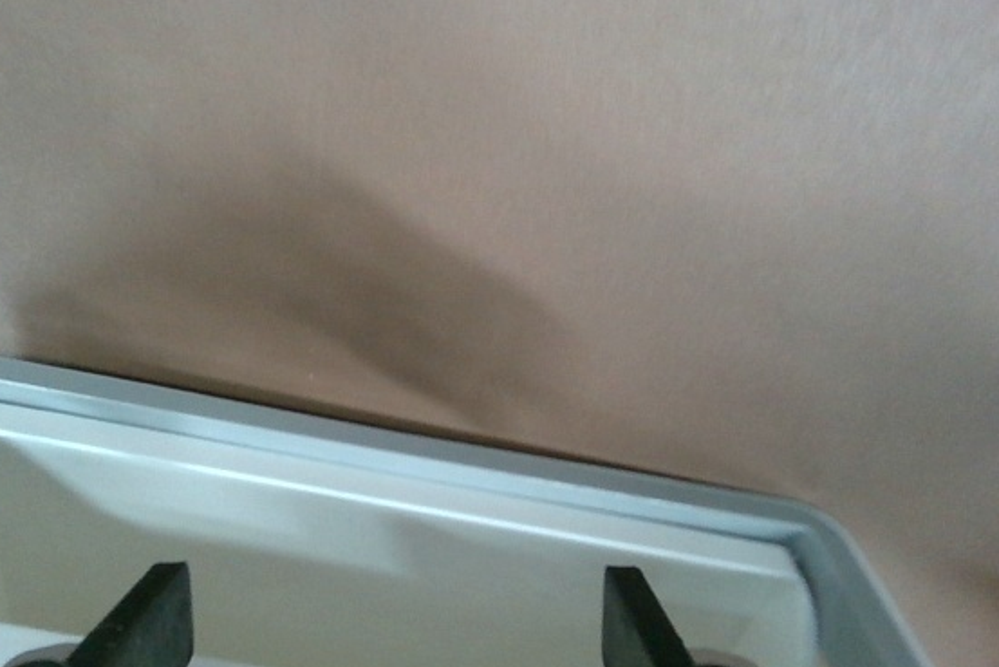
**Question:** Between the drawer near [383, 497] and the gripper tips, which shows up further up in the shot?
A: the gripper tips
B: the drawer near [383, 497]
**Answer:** B

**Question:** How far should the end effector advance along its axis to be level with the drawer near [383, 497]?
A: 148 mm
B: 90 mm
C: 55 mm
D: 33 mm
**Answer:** D

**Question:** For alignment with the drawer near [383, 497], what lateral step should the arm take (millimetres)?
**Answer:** Left: 6 mm

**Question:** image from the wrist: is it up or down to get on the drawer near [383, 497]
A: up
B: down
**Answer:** A

